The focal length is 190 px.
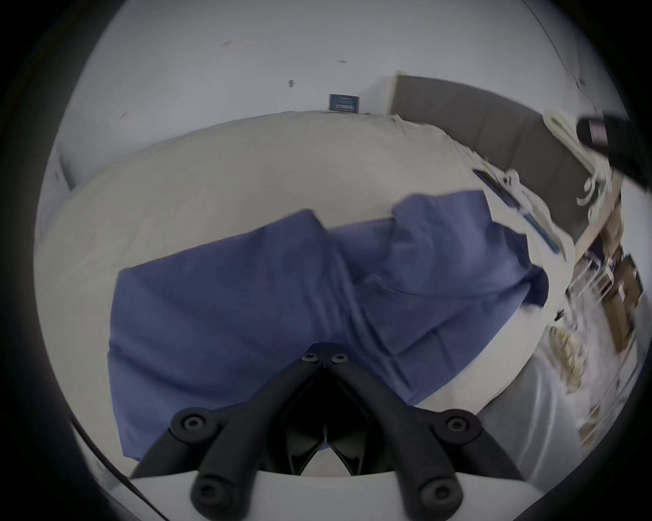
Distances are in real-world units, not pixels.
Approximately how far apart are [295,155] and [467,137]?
2.157 feet

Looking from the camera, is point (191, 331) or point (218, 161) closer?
point (191, 331)

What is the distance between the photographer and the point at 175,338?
0.356 ft

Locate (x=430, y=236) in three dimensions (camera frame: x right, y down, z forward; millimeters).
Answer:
(92, -22, 155)

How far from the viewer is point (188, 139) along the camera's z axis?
1.310 ft

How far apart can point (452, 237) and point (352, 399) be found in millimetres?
157

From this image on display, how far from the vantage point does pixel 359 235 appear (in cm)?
15.5

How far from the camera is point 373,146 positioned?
372 millimetres

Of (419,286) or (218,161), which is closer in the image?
(419,286)

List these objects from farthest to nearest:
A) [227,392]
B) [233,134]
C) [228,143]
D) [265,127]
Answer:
1. [265,127]
2. [233,134]
3. [228,143]
4. [227,392]

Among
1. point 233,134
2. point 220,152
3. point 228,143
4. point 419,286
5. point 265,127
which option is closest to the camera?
point 419,286

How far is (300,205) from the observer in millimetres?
210

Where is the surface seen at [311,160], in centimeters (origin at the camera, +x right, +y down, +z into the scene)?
(-2.5, -16.5, 28.9)

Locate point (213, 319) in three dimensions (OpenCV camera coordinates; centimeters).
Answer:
(-8.1, 4.2, 11.9)

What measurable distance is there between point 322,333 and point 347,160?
28.9cm

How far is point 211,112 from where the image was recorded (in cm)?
68.2

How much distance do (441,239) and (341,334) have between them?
0.12 m

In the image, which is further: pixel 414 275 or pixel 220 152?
pixel 220 152

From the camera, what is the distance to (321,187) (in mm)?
238

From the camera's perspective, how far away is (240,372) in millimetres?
106

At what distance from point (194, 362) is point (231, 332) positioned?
0.04 m

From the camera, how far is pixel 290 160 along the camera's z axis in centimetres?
28.5

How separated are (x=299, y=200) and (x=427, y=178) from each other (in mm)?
247
